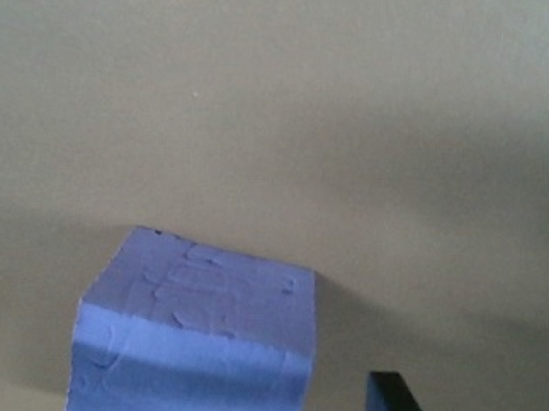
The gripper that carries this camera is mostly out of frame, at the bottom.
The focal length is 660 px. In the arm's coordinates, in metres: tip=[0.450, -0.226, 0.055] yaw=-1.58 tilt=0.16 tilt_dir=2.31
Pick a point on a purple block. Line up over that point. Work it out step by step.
Purple block: pixel (196, 333)
Spot straight below the gripper: (174, 398)
Gap right in the picture ≈ 0.006 m
Gap up in the picture ≈ 0.017 m
Picture right, in the arm's axes = (cos(yaw), sin(yaw)) = (cos(-1.58), sin(-1.58)) = (-0.009, -1.000)
Picture up, in the arm's axes = (-sin(yaw), cos(yaw)) = (1.000, -0.009)
Move = gap right × picture right + gap up × picture up = 0.006 × (-0.009, -1.000) + 0.017 × (1.000, -0.009) = (0.017, -0.006) m
New position = tip + move = (0.450, -0.226) + (0.017, -0.006) = (0.467, -0.232) m
Length of the move = √(0.017² + (-0.006)²) = 0.018 m
Lined up before the move (within 0.02 m)? 0.018 < 0.02, so yes
